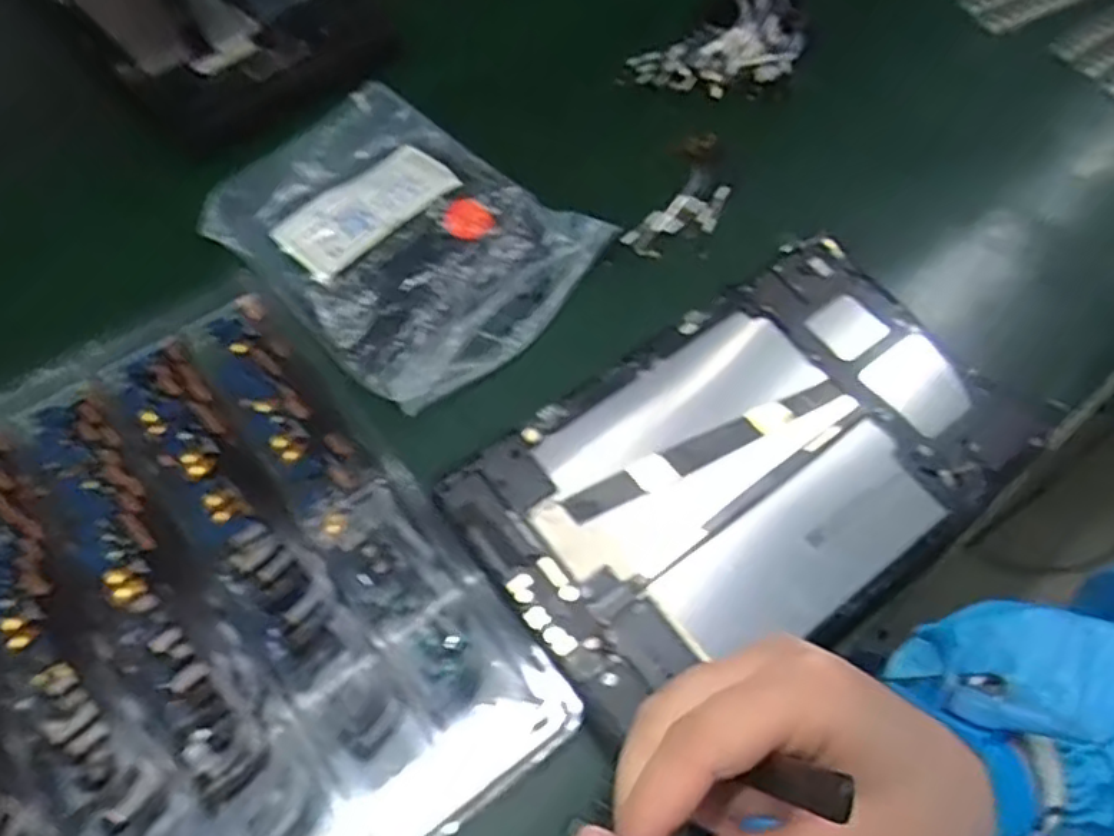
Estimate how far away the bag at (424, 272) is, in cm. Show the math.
Opposite edges: (274, 149), (531, 345)
Actual span ~ 16.5 cm
Span in pixels = sqrt((531 - 274)**2 + (345 - 149)**2) = 323 px
Focal length ~ 820 px
Distance from the camera = focal length * actual span / span in pixels = 820 * 16.5 / 323 = 41.9 cm
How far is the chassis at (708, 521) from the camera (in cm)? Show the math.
Opposite edges: (589, 717), (1033, 405)
Actual span ~ 24.1 cm
Span in pixels = sqrt((1033 - 589)**2 + (717 - 405)**2) = 543 px
Distance from the camera = focal length * actual span / span in pixels = 820 * 24.1 / 543 = 36.4 cm
